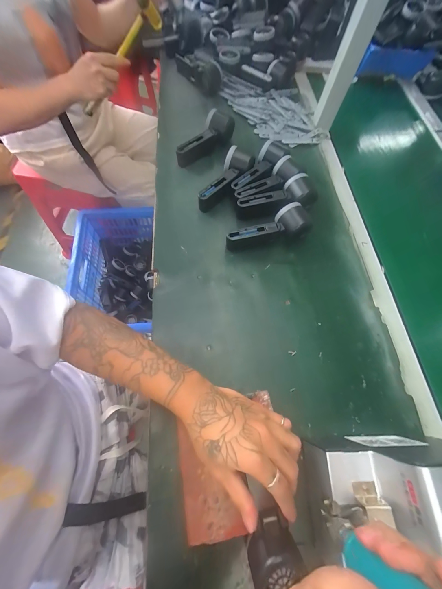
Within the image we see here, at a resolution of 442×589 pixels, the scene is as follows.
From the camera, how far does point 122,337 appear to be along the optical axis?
0.314 metres

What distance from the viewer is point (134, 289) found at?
0.988 meters

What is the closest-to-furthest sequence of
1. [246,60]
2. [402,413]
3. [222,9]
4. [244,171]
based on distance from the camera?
[402,413] < [244,171] < [246,60] < [222,9]

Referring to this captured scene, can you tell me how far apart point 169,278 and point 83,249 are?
59.8 cm

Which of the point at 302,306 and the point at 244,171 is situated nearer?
the point at 302,306

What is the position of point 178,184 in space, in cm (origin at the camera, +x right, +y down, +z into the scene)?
(-9.4, -24.4, 52.1)

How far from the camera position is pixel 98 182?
2.603 ft

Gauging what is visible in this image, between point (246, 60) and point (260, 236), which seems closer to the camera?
point (260, 236)

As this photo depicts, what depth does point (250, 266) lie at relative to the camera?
0.450 metres

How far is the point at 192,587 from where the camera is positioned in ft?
0.921

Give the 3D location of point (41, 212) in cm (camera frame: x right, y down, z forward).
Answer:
(-74.7, -34.3, 98.3)

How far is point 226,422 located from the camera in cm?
26.0

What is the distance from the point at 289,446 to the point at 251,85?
2.892 feet

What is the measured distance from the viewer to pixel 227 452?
244 millimetres

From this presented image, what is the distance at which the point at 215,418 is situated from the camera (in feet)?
0.871

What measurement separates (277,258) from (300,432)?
29.3cm

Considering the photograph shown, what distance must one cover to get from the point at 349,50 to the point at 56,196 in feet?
3.259

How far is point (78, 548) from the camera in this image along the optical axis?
359 mm

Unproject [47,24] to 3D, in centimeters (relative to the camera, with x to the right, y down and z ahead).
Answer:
(-37.4, -58.1, 50.7)

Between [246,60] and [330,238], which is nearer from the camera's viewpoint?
[330,238]

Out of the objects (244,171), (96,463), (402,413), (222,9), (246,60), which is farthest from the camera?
(222,9)

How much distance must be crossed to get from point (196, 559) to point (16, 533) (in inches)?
8.00

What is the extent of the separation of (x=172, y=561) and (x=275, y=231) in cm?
49.5
